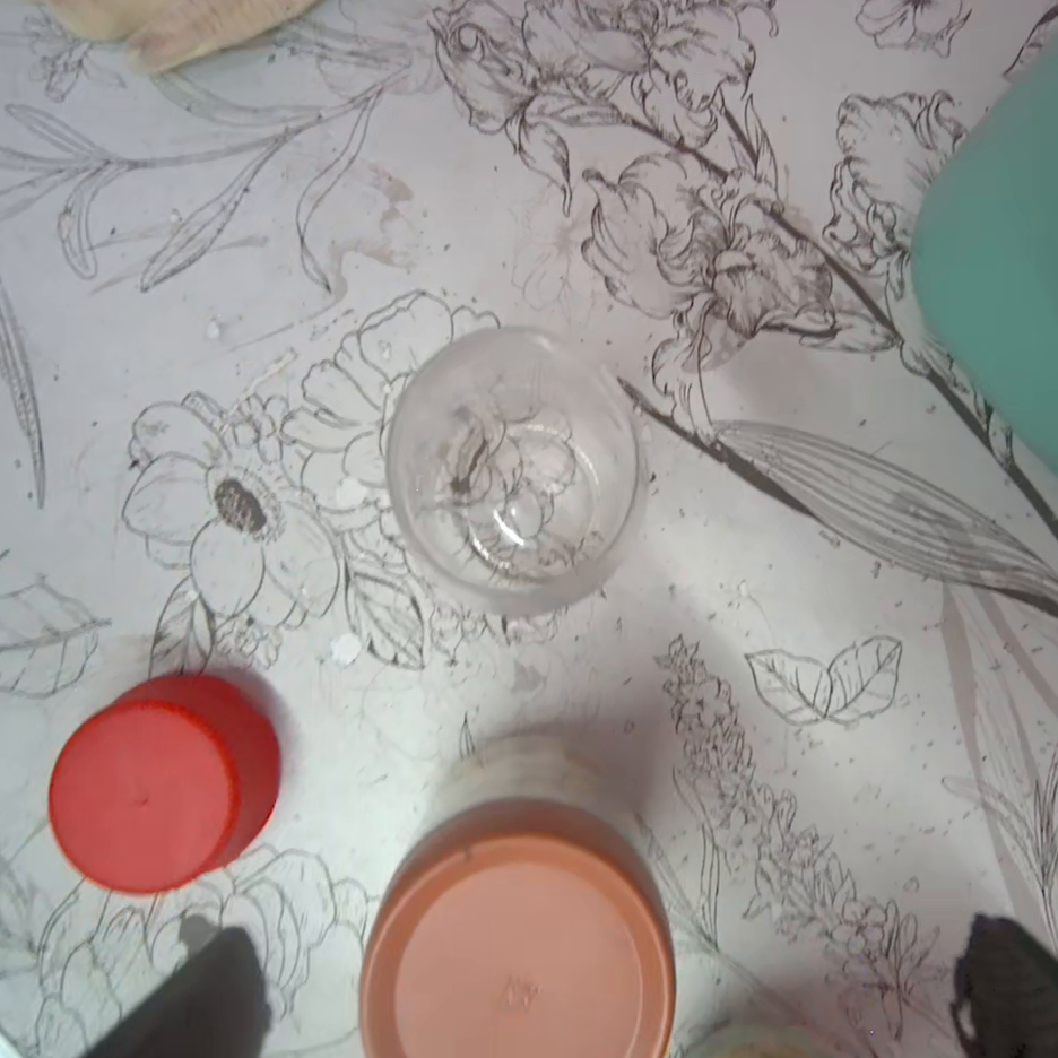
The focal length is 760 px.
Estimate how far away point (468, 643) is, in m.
0.307
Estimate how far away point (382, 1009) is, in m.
0.192
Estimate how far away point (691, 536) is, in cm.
31.5
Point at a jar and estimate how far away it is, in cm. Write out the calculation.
Position in the image: (516, 962)
Edges: (365, 953), (671, 953)
Size in pixels = 671 − 365 = 306 px
Physical size ≈ 7.8 cm
Distance from the camera = focal length × physical size ÷ size in pixels = 760 × 7.8 ÷ 306 = 19.4 cm
